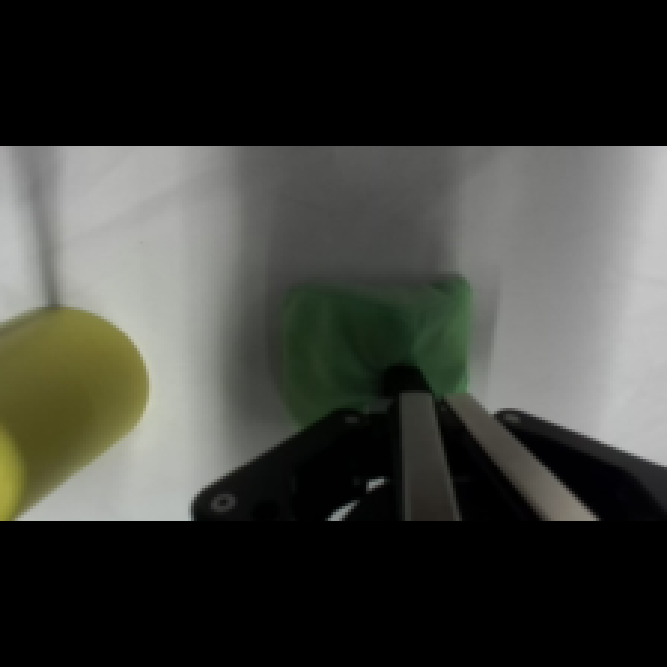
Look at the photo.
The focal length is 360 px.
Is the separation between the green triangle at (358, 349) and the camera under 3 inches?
Nope
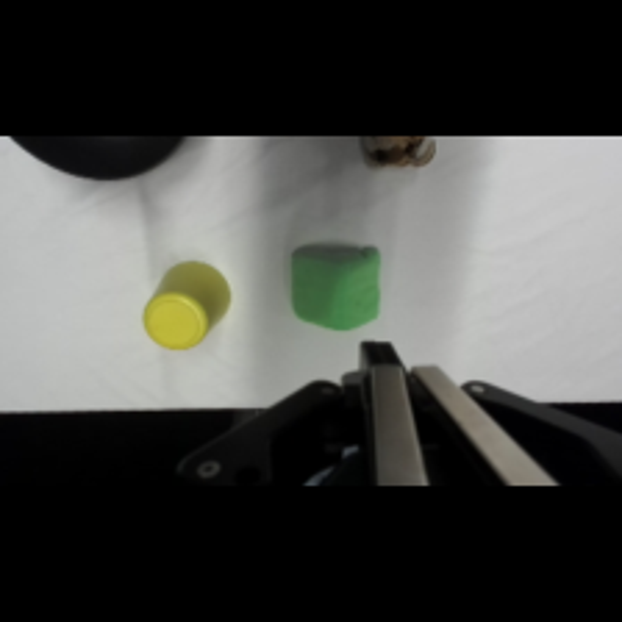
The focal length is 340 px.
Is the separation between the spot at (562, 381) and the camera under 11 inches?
Nope
